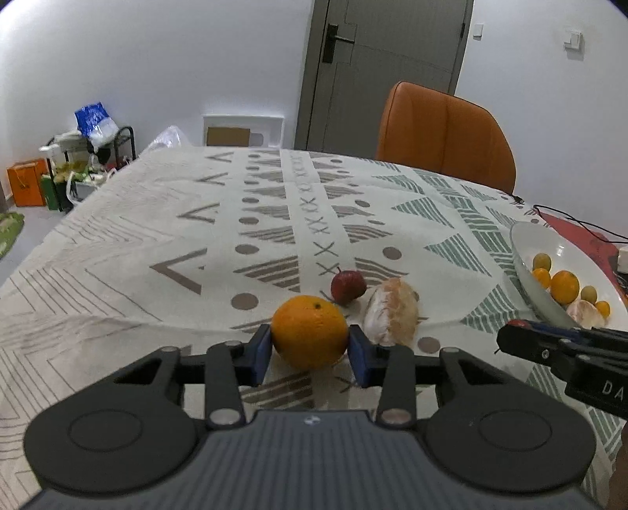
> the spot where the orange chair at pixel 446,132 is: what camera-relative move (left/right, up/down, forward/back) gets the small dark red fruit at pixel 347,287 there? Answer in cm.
35.2 centimeters right; 38.3 centimeters up; 49.8 centimeters forward.
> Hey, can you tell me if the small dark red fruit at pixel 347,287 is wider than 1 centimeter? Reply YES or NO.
YES.
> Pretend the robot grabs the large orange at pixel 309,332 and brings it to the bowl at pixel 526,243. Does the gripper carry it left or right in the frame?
Right.
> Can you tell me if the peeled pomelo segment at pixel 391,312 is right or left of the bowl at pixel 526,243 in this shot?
Left.
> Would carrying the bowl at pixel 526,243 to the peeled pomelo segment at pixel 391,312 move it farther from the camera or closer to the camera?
Closer.
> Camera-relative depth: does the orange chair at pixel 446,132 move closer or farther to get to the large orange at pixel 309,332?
Closer.
